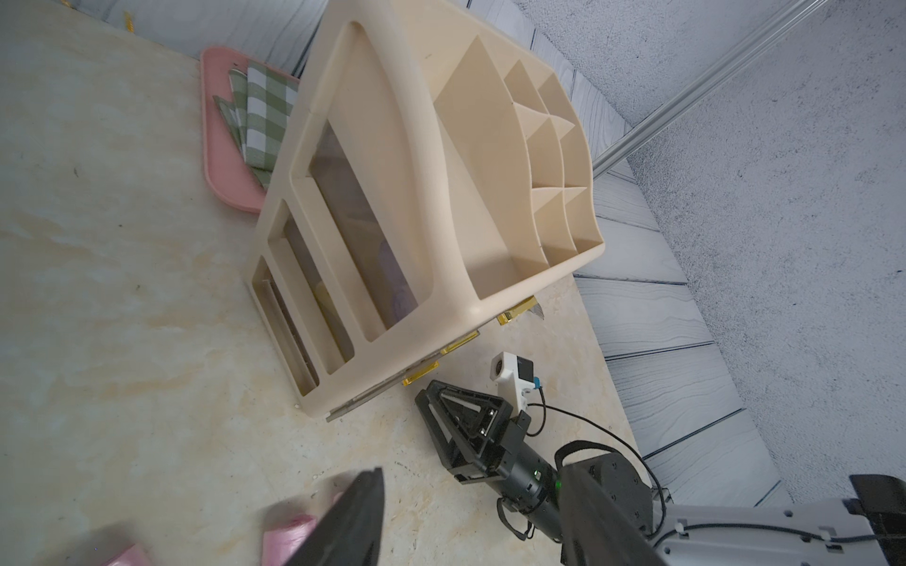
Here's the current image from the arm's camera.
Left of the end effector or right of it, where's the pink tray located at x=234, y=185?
left
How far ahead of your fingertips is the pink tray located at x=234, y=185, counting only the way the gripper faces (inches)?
11.5
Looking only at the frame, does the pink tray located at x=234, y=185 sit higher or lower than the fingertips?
higher
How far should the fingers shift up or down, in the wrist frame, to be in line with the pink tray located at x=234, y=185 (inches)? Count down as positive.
-1.4
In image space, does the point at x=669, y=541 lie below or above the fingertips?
below
